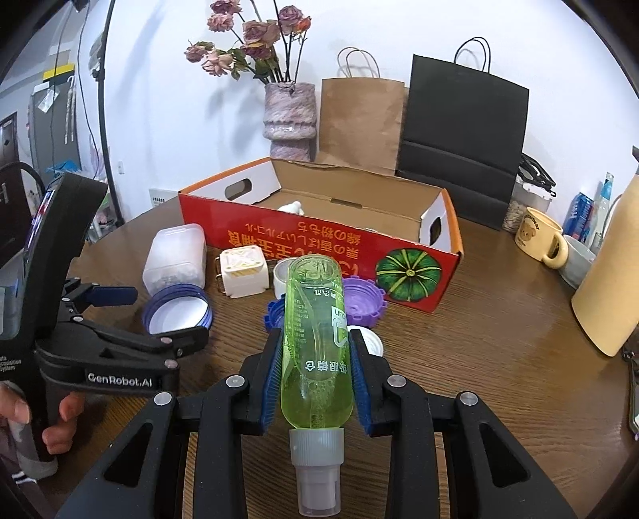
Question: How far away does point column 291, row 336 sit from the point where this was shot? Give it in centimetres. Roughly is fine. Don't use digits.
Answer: ten centimetres

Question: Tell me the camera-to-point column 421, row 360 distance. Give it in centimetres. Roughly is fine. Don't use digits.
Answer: eighteen centimetres

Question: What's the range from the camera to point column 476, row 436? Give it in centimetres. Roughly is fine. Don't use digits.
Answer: five centimetres

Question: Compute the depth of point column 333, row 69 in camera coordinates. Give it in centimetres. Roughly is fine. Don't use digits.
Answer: forty-six centimetres

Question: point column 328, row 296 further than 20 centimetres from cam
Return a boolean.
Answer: false

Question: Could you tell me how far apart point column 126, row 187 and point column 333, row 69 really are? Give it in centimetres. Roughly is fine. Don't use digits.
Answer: one hundred thirty-nine centimetres

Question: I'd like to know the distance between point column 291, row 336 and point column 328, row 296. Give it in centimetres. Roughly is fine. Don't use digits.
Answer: three centimetres

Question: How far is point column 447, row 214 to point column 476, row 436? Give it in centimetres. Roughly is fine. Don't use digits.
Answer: twenty-seven centimetres

